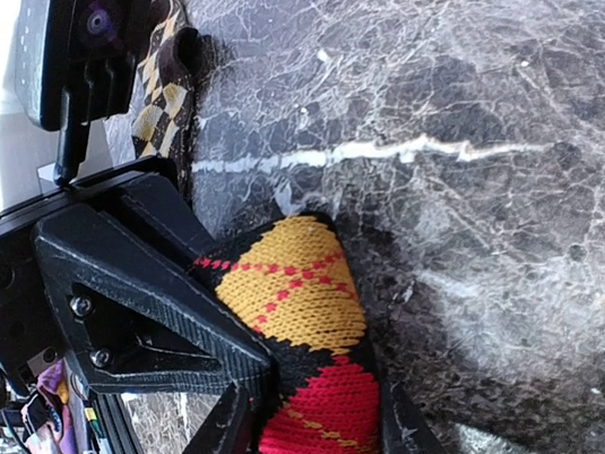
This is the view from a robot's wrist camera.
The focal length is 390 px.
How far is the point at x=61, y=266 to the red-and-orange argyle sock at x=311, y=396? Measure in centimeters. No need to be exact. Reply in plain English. The direct distance between the point at x=61, y=266 and the red-and-orange argyle sock at x=311, y=396 works out to 8 centimetres.
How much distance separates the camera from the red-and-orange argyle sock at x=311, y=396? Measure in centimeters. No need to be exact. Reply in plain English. Measured from the camera, the red-and-orange argyle sock at x=311, y=396 is 7 centimetres away.
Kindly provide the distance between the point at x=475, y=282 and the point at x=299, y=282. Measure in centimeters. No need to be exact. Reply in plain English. From the point at x=475, y=282 to the point at x=299, y=282 it is 4 centimetres.
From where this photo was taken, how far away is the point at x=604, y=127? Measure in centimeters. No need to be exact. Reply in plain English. The scene depth at the point at x=604, y=127 is 6 centimetres.
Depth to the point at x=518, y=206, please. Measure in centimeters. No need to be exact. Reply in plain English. Measured from the camera, the point at x=518, y=206 is 8 centimetres away.
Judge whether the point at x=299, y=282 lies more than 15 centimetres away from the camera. no
